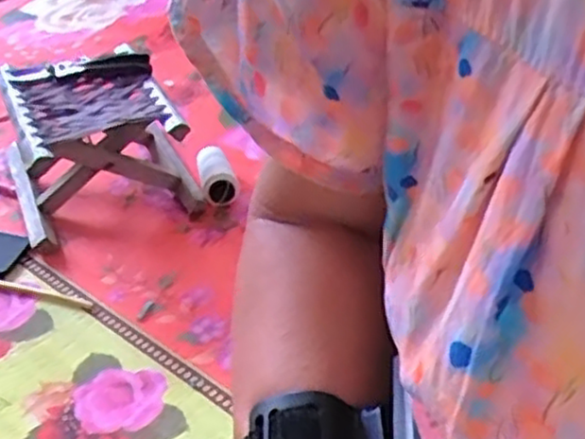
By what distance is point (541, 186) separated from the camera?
0.192m

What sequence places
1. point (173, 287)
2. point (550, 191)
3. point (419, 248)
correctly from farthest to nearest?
point (173, 287)
point (419, 248)
point (550, 191)

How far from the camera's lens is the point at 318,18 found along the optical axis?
0.246 meters

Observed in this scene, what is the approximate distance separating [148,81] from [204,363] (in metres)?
0.427

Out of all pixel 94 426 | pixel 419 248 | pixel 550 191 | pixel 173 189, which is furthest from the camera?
pixel 173 189

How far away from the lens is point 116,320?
901 mm

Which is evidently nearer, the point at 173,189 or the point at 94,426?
the point at 94,426

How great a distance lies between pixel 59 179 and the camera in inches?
40.86

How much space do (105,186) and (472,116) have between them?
906 millimetres

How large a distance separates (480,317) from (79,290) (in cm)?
80.1

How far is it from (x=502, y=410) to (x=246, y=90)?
5.86 inches

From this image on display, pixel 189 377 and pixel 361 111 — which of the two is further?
pixel 189 377

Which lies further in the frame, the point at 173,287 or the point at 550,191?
the point at 173,287

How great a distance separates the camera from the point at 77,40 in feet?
4.868

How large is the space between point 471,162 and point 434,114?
0.028 meters

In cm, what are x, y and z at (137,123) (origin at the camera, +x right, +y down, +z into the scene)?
(-21.3, -13.2, 99.2)

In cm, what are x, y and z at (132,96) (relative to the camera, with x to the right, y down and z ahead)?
(-23.0, -17.8, 103.8)

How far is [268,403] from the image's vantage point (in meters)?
0.281

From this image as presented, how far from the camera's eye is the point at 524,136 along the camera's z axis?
195 millimetres

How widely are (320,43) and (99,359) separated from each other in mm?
671

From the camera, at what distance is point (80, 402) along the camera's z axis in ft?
2.626

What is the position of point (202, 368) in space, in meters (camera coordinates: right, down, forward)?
(-0.105, 0.174, 0.845)

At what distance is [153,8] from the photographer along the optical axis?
5.381 feet
